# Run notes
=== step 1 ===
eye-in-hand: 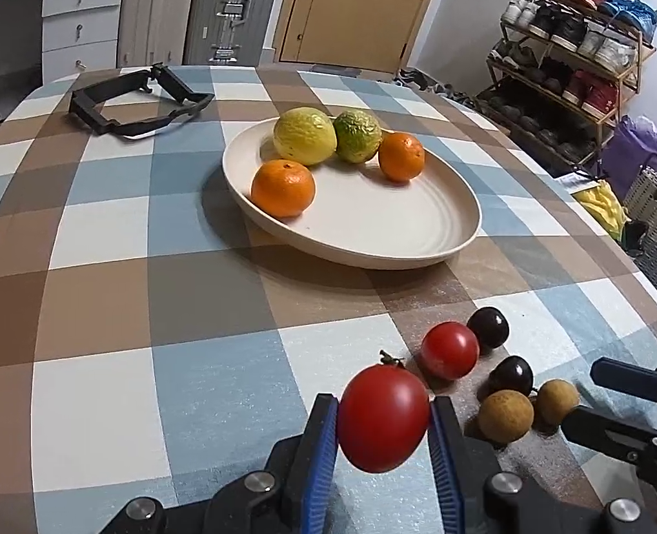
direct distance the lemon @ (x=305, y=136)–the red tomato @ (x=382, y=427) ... 24.3 cm
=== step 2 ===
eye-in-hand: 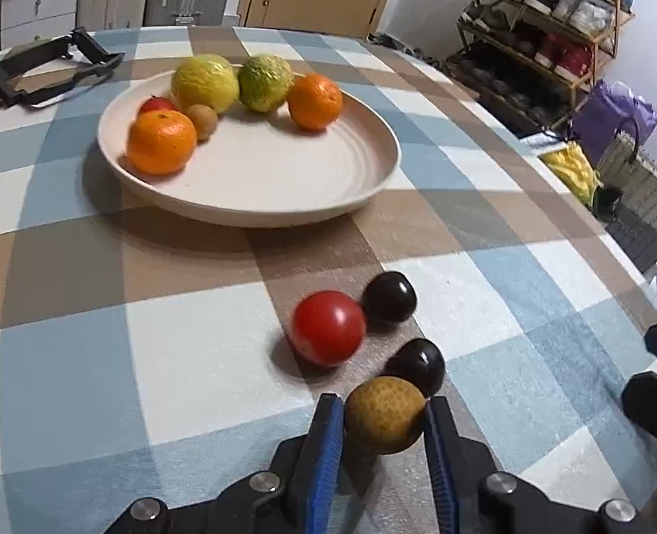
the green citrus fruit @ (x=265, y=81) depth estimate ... 26.3 cm
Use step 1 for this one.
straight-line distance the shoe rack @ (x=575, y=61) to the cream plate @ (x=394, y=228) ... 170.0 cm
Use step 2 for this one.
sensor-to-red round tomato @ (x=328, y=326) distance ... 14.6 cm
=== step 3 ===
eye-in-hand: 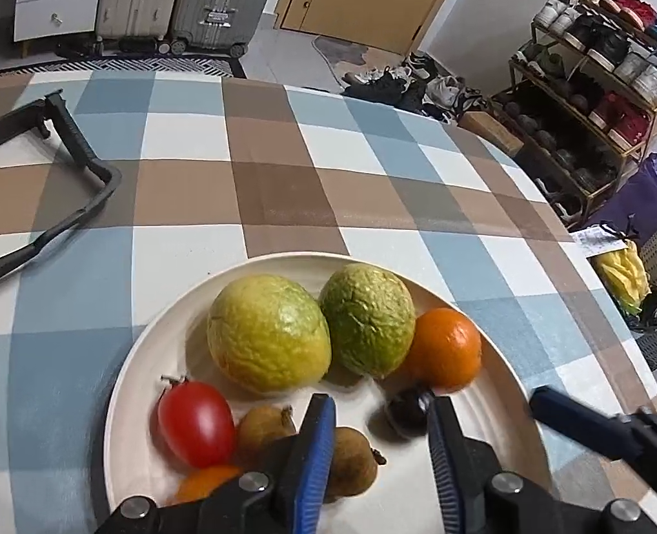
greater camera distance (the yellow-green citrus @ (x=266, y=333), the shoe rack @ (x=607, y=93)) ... the shoe rack
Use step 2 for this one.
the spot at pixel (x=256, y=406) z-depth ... 14.3 cm
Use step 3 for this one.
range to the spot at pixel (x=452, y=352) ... 17.1 cm
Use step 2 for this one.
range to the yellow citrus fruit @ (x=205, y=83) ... 24.3 cm
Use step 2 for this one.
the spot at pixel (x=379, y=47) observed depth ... 56.8 cm
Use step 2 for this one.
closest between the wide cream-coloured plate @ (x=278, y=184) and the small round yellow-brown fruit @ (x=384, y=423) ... the small round yellow-brown fruit
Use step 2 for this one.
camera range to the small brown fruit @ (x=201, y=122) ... 23.5 cm
